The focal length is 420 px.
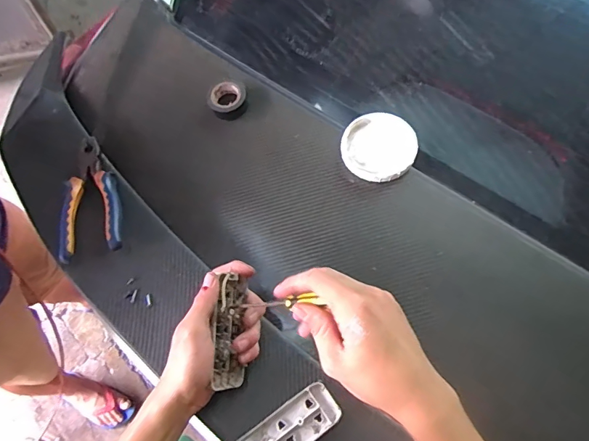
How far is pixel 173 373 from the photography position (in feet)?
1.240

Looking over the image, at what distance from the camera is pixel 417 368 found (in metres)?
0.319

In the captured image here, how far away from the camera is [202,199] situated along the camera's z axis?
57.6cm

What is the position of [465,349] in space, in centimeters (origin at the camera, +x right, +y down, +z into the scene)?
(19.7, 15.0, 49.3)

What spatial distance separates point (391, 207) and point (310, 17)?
0.324 m

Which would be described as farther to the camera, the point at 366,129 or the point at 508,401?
the point at 366,129

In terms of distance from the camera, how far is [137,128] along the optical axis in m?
0.609

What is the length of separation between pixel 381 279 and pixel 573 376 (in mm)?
230

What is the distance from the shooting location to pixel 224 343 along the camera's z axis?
1.352 ft

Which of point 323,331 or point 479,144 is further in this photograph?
point 479,144

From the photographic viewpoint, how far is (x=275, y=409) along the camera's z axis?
0.422 m

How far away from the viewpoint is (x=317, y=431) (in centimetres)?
41.7

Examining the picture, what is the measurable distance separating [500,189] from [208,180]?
383 mm

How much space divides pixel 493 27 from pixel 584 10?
0.348 feet

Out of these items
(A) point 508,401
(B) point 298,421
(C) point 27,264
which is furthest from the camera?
(C) point 27,264

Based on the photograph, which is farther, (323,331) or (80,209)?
(80,209)

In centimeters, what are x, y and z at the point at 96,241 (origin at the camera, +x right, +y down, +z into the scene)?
(-23.5, 2.6, 49.8)

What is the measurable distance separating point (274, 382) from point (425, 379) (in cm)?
17.7

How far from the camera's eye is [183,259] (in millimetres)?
498

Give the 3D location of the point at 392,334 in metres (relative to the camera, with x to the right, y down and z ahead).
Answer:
(0.073, 0.085, 0.320)

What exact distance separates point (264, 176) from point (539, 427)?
17.15 inches

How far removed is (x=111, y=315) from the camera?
462 mm

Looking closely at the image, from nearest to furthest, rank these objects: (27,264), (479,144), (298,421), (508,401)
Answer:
(298,421) → (508,401) → (479,144) → (27,264)
